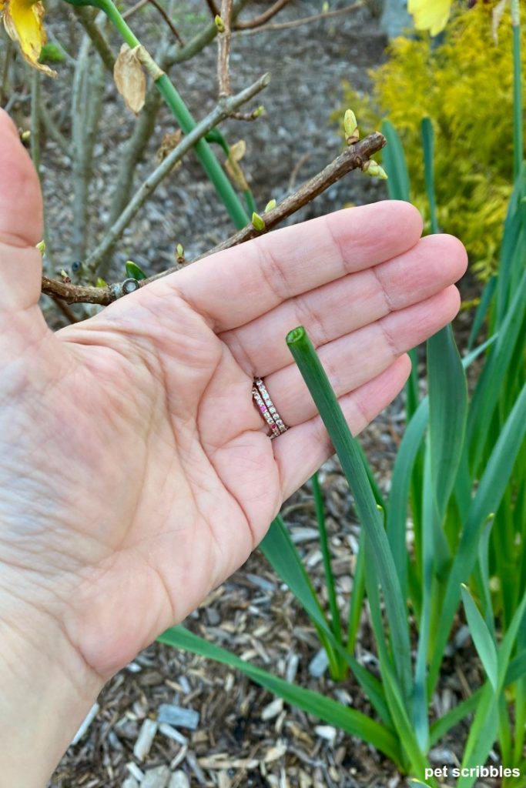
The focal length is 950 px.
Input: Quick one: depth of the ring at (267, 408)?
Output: 263 mm
